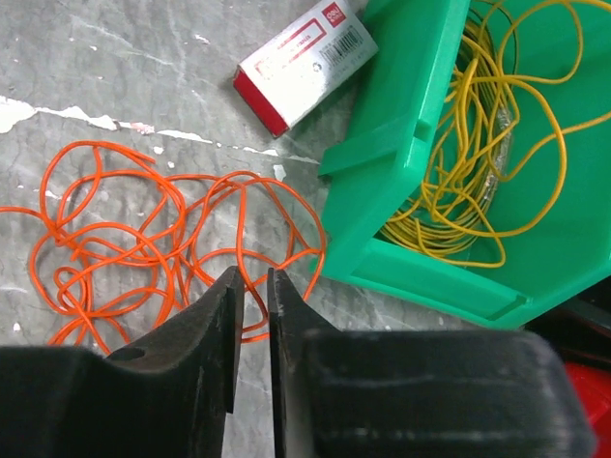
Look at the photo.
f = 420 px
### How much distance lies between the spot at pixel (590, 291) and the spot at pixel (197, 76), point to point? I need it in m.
0.293

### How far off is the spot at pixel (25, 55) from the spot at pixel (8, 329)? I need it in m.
0.115

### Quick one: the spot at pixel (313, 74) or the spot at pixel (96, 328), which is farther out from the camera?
spot at pixel (313, 74)

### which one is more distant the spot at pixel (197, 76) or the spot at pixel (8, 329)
spot at pixel (197, 76)

